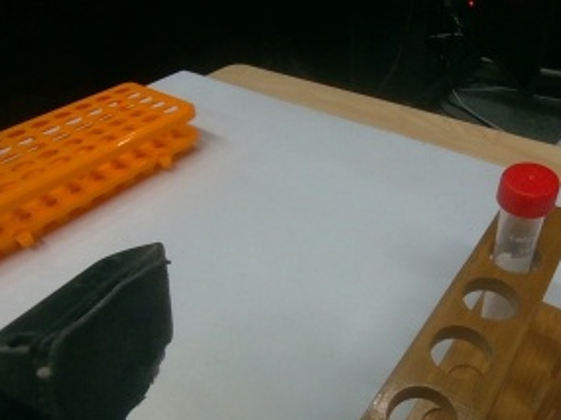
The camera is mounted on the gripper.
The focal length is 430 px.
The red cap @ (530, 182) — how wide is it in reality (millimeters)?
20 millimeters
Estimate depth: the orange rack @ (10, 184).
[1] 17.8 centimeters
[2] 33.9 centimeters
2
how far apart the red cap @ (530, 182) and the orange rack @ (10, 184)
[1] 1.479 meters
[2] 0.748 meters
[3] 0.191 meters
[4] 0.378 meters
4
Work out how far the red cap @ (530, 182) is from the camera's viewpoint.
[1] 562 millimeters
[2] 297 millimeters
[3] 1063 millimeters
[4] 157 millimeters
4
